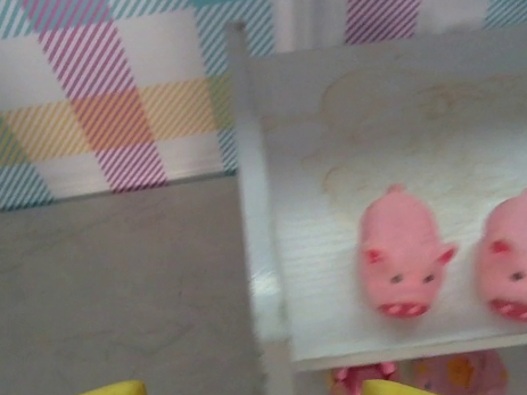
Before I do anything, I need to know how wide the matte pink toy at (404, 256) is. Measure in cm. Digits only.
3.3
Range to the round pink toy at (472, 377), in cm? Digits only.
30.6
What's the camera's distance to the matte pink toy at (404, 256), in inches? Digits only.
6.2
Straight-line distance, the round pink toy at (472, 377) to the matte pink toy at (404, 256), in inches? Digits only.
7.9
